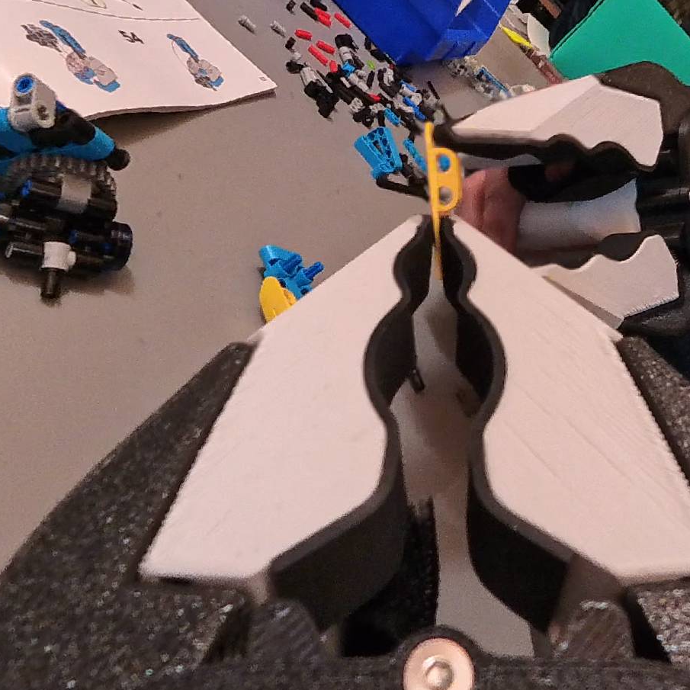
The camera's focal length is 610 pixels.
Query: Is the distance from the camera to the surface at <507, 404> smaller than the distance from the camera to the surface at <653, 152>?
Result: yes
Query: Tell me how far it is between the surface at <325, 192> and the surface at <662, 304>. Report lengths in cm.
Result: 19.6
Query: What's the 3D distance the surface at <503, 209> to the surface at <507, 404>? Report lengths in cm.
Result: 18.3
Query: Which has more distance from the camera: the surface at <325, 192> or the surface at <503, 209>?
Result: surface at <325, 192>
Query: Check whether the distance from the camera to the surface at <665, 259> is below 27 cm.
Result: yes
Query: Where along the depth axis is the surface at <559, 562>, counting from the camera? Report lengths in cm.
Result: 6.7
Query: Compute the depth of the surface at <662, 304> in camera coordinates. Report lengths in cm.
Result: 19.5
